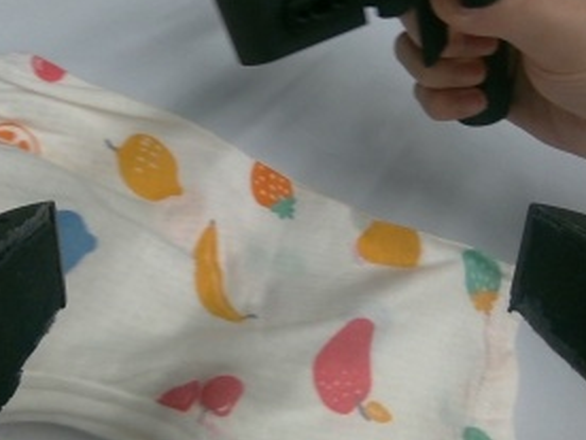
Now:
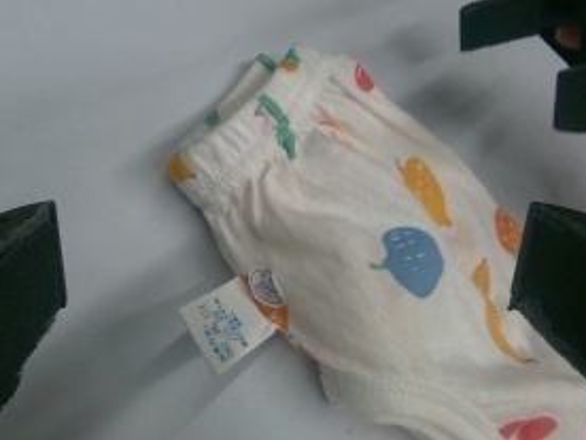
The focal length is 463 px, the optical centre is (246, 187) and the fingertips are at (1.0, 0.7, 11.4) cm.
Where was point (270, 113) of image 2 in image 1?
out of view
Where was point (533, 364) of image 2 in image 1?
[250, 320]
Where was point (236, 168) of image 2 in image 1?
out of view
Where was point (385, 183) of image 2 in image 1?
[29, 174]
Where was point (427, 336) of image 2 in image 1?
[70, 320]
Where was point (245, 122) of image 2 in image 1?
out of view
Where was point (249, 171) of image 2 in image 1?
out of view
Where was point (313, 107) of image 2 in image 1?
out of view
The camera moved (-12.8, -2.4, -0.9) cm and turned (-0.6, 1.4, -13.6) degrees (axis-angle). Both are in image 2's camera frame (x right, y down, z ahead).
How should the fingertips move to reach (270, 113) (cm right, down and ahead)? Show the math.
In image 1: out of view, so can't triangulate
Depth by eye: about 16.1 cm
Right of the camera = (x - centre x) * depth / focal length = (270 - 246) * 16.1 / 463 = 0.8 cm
Down from the camera = (y - centre y) * depth / focal length = (113 - 187) * 16.1 / 463 = -2.6 cm
Offset = (right, down, depth) - fingertips = (0.8, -2.6, 16.1) - (1.0, 0.7, 11.4) = (-0.2, -3.3, 4.7) cm
Between the fingers? no
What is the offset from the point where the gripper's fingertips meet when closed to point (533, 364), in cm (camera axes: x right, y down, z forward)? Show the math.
In image 1: (250, 320)
Lens distortion: small
Without the rotation = (250, 320) rotated by (0.6, -1.4, 13.6) degrees = (208, 311)
Parallax in x = 208 - 533 = -325 px
Pixels from centre = 208 - 246 = -38 px
Depth = (focal length * move right - pixels from centre * move ahead) / parallax = (463 * (-12.8) - (-38) * (-0.9)) / (-325) = (-5926.4 - 34.2) / (-325) = -5960.6 / (-325) = 18.3 cm
Right of the camera: about 11.5 cm
Down from the camera: about 7.1 cm
Offset = (right, down, depth) - fingertips = (11.5, 7.1, 18.3) - (1.0, 0.7, 11.4) = (10.5, 6.4, 6.9) cm
Between the fingers? no
